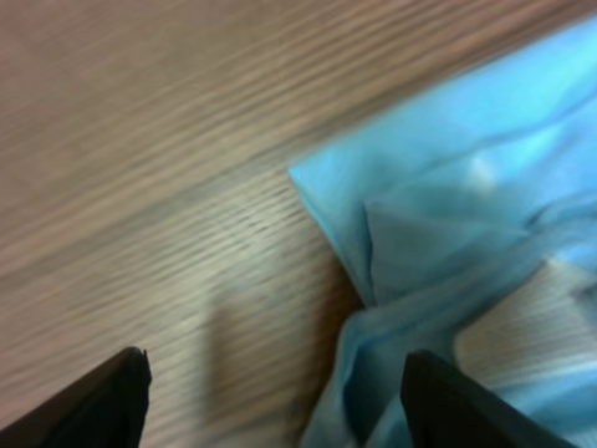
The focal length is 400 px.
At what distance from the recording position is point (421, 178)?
146mm

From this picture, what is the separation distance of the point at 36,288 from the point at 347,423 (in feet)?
0.413

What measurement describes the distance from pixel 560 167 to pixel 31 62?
20.3cm

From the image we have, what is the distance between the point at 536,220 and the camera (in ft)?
0.470

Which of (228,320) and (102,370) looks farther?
(228,320)

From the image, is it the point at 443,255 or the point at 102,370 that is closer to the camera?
the point at 102,370

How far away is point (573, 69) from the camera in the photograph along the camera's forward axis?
0.145 metres

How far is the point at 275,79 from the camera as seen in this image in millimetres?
151

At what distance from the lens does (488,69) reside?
147 mm

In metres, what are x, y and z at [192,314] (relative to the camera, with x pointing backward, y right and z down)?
(-0.146, -0.039, 0.033)

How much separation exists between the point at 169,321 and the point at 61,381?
0.157ft

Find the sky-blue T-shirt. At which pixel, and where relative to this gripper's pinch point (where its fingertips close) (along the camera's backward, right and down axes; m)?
(503, 187), offset (-0.050, 0.077, -0.047)

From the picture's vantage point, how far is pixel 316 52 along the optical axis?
0.495ft

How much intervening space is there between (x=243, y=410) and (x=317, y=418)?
0.027m

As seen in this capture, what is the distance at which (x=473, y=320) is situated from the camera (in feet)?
0.457

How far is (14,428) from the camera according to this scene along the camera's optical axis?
5.6cm

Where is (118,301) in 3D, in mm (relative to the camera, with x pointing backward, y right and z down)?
(-147, -67, 29)
